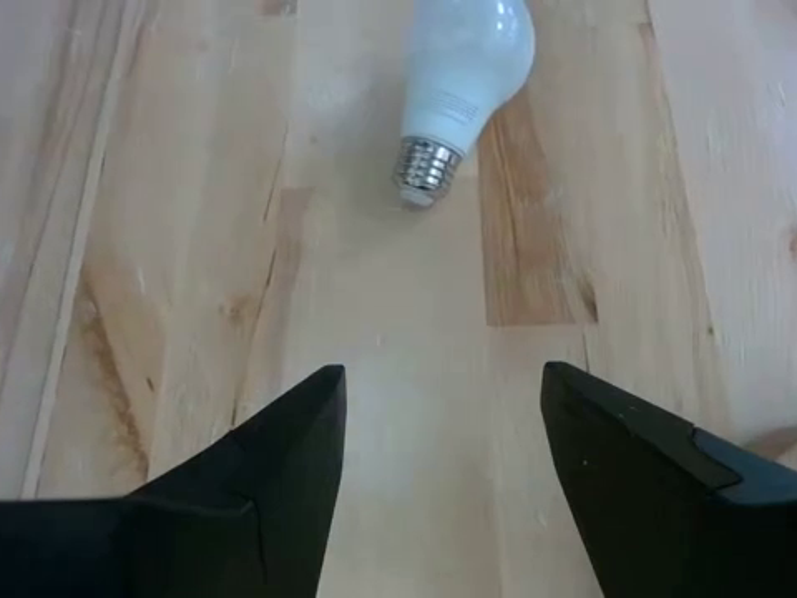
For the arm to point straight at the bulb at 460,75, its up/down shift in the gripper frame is 6.2 centimetres up.
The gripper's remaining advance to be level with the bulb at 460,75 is 14.0 centimetres.
